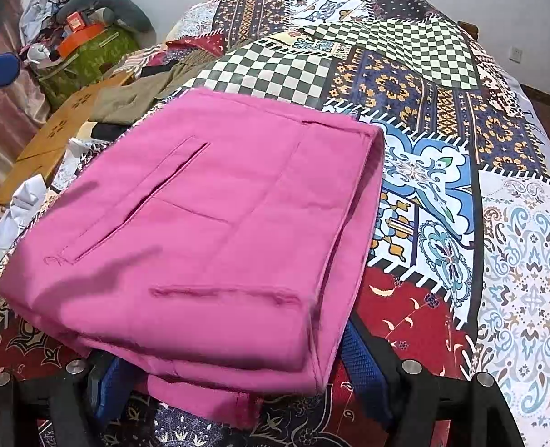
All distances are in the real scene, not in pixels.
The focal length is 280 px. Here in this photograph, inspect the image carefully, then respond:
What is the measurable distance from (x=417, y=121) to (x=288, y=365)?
1.008ft

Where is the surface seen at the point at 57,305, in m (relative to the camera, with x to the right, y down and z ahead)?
(-0.077, 0.029, 0.075)

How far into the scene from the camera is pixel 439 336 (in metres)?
0.116

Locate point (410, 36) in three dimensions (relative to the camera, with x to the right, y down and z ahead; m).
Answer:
(0.247, -0.327, 0.370)

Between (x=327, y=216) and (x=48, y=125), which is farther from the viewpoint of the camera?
(x=48, y=125)

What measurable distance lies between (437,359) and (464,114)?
0.297 m

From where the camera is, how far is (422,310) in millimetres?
126

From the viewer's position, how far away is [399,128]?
0.900 feet

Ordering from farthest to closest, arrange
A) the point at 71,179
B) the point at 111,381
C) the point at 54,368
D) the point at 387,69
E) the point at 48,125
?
the point at 48,125 → the point at 71,179 → the point at 387,69 → the point at 54,368 → the point at 111,381

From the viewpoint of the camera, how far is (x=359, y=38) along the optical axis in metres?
0.336

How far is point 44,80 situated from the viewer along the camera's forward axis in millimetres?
1151

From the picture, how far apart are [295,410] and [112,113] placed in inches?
21.08

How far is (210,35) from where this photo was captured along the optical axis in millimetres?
568

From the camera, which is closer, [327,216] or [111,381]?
[111,381]

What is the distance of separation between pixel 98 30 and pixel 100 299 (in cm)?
175.3

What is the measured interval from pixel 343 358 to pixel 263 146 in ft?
0.406

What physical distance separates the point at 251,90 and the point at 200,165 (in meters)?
0.187

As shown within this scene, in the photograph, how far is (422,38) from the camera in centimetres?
35.8

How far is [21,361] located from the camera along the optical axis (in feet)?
0.261

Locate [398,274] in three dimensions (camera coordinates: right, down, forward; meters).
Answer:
(0.067, 0.026, 0.140)

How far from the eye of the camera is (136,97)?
45.7 cm

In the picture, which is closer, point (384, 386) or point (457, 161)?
point (384, 386)

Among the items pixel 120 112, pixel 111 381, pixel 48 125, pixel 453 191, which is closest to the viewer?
pixel 111 381
